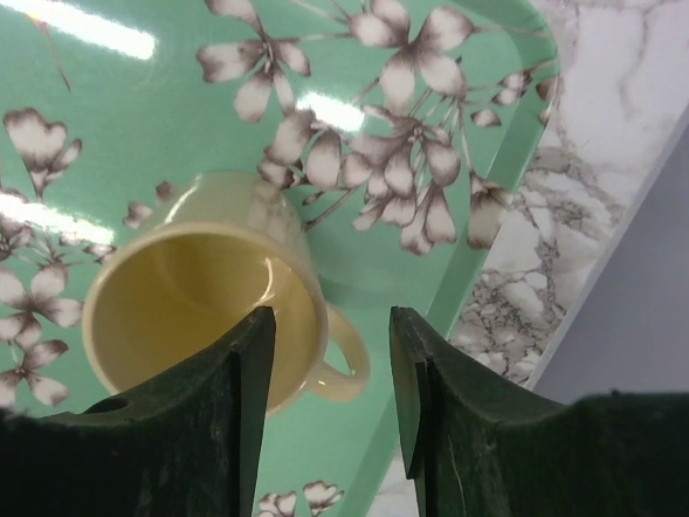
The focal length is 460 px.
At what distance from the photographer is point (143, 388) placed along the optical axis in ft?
0.275

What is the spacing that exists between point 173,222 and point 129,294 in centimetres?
4.9

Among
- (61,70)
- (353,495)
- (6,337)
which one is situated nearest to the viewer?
(61,70)

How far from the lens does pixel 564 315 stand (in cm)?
30.1

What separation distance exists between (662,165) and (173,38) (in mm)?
281

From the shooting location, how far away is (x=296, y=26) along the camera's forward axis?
0.698ft

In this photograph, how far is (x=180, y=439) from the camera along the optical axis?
0.064 m

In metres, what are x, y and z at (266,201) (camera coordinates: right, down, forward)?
(-0.035, -0.025, 0.207)

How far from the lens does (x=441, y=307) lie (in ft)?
0.896

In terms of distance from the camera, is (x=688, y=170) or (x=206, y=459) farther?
(x=688, y=170)

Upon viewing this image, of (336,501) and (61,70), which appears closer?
(61,70)

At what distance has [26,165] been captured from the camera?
21.6cm

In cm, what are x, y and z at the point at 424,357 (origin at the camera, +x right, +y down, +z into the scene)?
(1.7, 2.1, 9.8)

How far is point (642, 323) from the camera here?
0.284m

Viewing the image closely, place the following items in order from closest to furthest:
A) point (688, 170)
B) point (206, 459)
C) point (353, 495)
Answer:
point (206, 459) → point (688, 170) → point (353, 495)

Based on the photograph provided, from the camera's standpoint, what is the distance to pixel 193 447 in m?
0.068

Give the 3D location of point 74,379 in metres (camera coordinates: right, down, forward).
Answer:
(-0.151, 0.068, 0.259)

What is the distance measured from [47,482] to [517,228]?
0.268 meters

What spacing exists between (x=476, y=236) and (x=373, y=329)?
81mm

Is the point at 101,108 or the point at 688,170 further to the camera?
the point at 688,170

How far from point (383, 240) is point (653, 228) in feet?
0.585

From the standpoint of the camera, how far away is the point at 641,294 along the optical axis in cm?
29.0

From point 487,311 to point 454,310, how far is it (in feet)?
0.119
